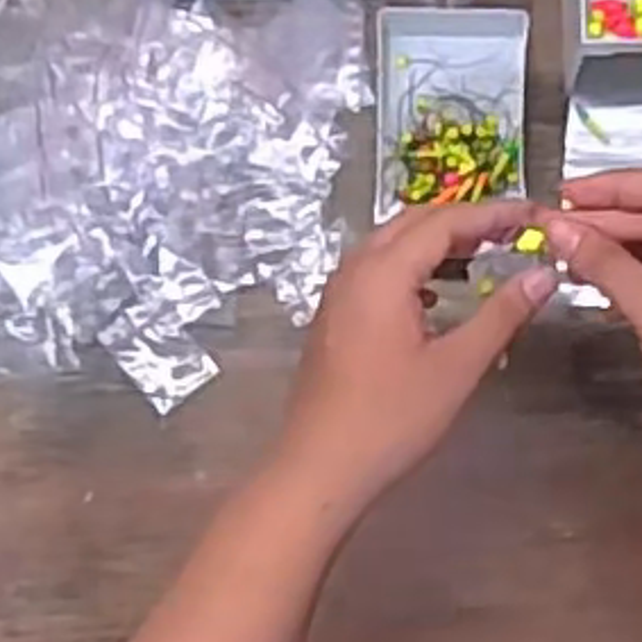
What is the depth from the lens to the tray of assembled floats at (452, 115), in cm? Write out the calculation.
Edge pixels: (451, 8), (451, 203)
Physical size across the view: about 11.0 cm
Size in the image = 203 - 8 = 195 px
Focal length: about 1300 px
Depth = focal length * physical size / size in the image = 1300 * 11.0 / 195 = 73.3 cm
